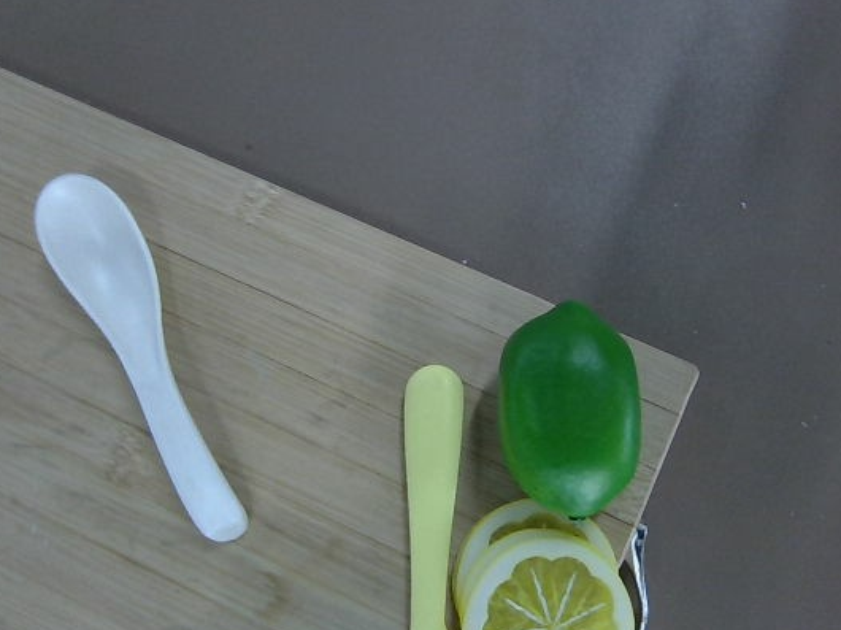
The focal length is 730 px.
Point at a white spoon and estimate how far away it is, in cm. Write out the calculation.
Location: (129, 364)
Edge pixels: (56, 179), (247, 521)
Apparent size = √((247 − 56)² + (521 − 179)²) = 392 px
Real size ≈ 14.7 cm
Depth = focal length × real size ÷ apparent size = 730 × 14.7 ÷ 392 = 27.4 cm
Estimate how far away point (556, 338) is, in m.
0.239
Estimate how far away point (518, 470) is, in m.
0.241
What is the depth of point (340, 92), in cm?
31.6
